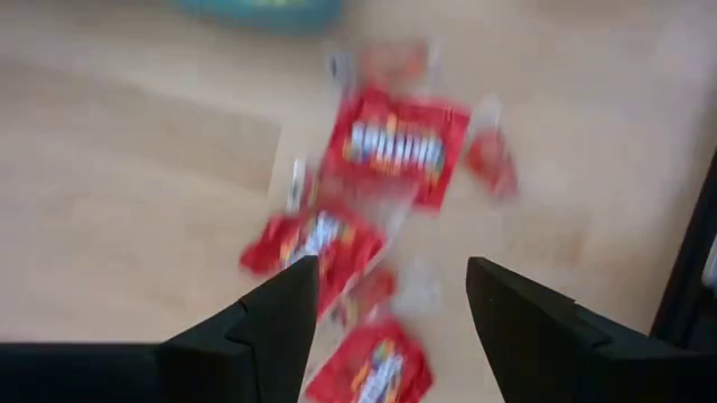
[request] how should the end effector move to reach the shiny red candy packet at [399, 134], relative to itself
[reply] 1.4 cm right, 1.7 cm up and 12.8 cm forward
